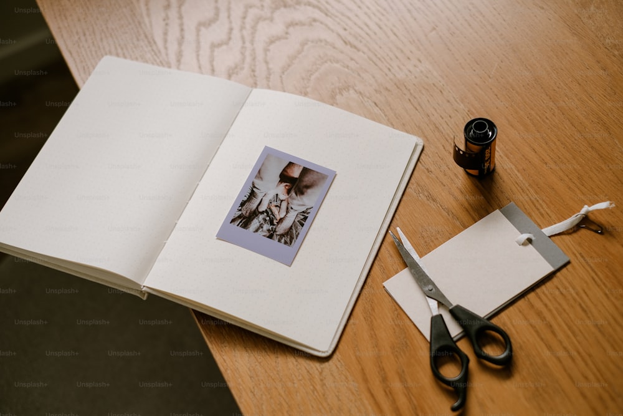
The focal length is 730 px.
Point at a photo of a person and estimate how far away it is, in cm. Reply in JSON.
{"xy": [276, 204], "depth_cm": 54.2}
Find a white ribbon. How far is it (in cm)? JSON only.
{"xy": [565, 223], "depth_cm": 51.6}
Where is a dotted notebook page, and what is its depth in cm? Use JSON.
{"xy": [327, 237], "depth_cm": 53.1}
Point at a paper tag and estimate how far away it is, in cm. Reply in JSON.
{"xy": [479, 269], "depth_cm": 51.2}
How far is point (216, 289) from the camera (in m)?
0.515
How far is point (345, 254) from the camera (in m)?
0.526
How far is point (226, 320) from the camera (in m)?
0.513
